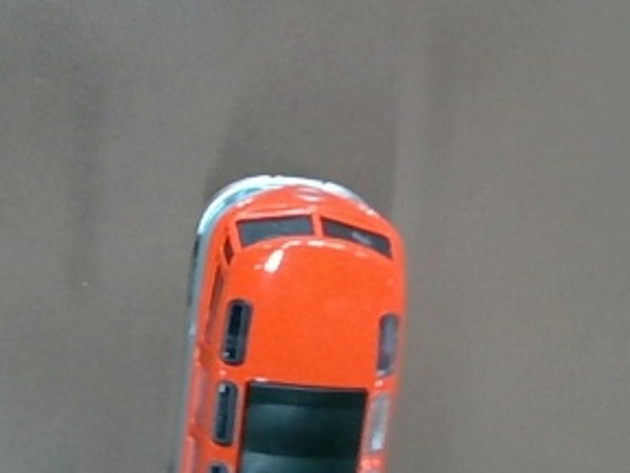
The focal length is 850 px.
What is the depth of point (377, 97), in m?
0.235
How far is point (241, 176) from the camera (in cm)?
23.1
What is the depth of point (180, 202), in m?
0.230
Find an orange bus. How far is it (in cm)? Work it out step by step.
Pixel: (296, 303)
Opposite edges: (180, 429), (386, 453)
Size in the image = √((386 − 180)² + (453 − 429)²) = 207 px
Actual size ≈ 4.8 cm
Depth = focal length × actual size / size in the image = 850 × 4.8 / 207 = 19.7 cm
